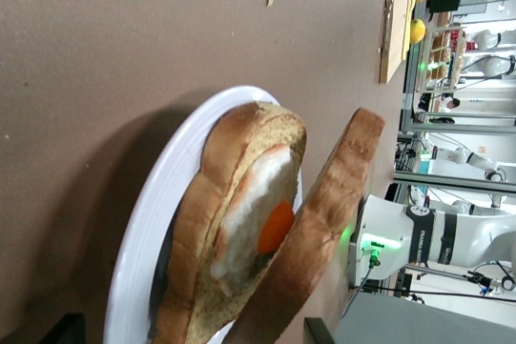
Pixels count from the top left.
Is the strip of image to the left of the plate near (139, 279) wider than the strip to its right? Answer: no
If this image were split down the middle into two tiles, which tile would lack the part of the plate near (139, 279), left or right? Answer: right
